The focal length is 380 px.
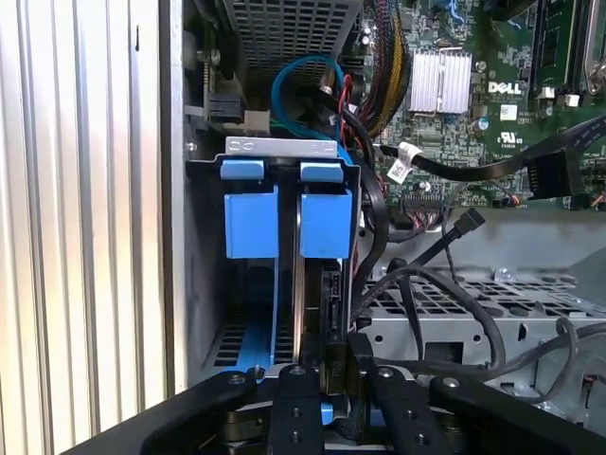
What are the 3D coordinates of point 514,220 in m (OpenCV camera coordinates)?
(0.177, -0.009, 0.311)

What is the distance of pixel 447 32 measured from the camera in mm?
274

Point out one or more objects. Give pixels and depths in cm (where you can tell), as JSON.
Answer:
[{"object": "black wire connector", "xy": [333, 364]}, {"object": "motherboard", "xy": [445, 85], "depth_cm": 27.2}, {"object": "disk", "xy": [324, 223], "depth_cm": 15.2}]

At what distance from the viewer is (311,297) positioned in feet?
0.53

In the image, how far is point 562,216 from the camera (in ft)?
1.03

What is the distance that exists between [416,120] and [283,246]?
0.578ft

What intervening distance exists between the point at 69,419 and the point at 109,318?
0.317ft

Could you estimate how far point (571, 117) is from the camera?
0.949 ft

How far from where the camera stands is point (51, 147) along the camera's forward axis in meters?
0.29

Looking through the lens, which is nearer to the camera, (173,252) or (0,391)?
(173,252)

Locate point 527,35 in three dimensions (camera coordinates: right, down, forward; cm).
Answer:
(16.9, -14.7, 27.8)

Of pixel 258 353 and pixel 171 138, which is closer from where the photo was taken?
pixel 171 138

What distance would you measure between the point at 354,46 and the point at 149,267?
233mm

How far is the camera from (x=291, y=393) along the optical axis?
0.328ft

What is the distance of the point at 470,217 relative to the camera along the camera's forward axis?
0.27m

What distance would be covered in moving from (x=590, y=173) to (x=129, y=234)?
0.37m

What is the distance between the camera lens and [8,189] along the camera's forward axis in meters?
0.29

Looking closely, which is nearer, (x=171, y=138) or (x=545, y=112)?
(x=171, y=138)
